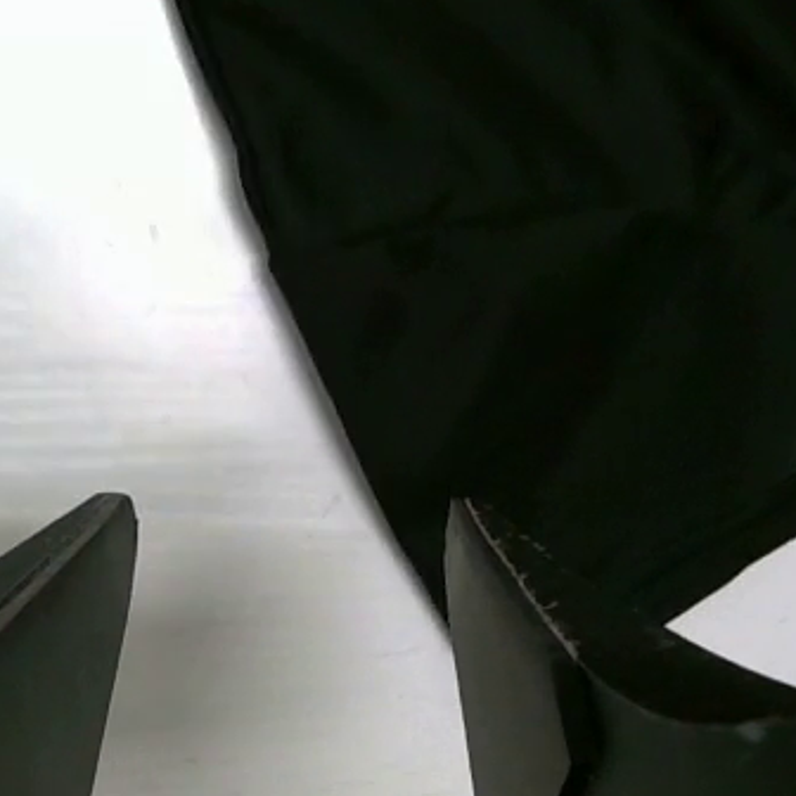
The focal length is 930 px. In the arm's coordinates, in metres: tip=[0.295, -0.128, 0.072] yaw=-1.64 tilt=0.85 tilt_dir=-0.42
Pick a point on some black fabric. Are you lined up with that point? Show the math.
Black fabric: pixel (598, 114)
Going straight down, the gripper lands at: (195, 463)
Offset right in the image: about 0.098 m
Offset up in the image: about 0.081 m
Image right, in the arm's axes = (cos(yaw), sin(yaw)) = (cos(-1.64), sin(-1.64)) = (-0.069, -0.998)
Image up, in the arm's axes = (-sin(yaw), cos(yaw)) = (0.998, -0.069)
Move = offset right * image right + offset up * image up = 0.098 * (-0.069, -0.998) + 0.081 * (0.998, -0.069) = (0.074, -0.103) m
New position = tip + move = (0.295, -0.128) + (0.074, -0.103) = (0.369, -0.231) m
Distance to move = sqrt(0.074^2 + (-0.103)^2) = 0.127 m
Lined up (within 0.02 m)? 0.127 >= 0.02, so no
